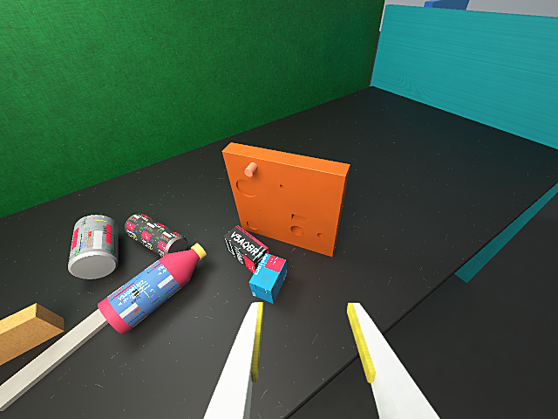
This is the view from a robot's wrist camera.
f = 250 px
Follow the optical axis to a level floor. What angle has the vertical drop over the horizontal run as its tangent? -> 45 degrees
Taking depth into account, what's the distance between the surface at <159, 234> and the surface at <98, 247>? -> 4.0 in
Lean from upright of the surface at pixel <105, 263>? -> 0 degrees
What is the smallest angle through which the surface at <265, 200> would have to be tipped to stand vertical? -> 0 degrees
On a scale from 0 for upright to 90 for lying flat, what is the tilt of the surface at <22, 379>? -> 90 degrees
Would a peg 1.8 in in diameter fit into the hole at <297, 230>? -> no
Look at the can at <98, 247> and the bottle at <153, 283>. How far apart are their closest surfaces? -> 2.9 in
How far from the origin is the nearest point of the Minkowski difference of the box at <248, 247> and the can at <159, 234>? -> 3.3 in
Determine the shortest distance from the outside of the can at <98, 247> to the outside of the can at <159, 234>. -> 0.6 in
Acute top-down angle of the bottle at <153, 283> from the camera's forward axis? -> 46 degrees
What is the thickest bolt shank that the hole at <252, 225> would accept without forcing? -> 1.0 in
